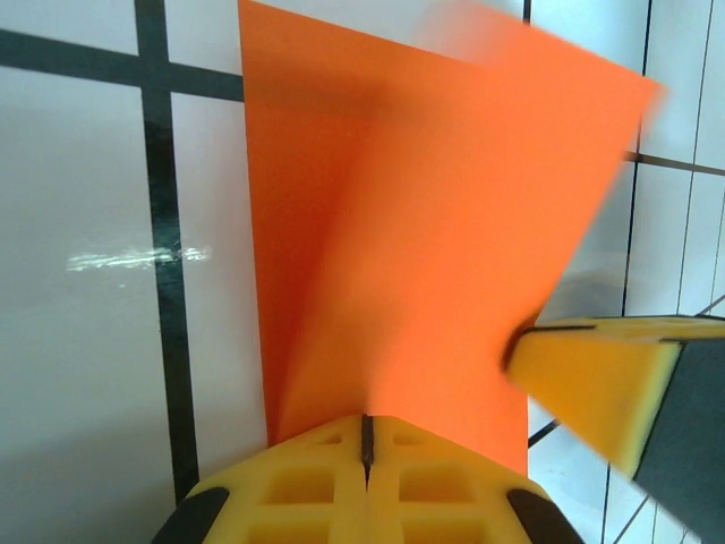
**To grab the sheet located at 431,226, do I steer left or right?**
right

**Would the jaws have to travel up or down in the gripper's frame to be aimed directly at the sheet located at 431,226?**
up

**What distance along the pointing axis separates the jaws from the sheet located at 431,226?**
approximately 0.030 meters

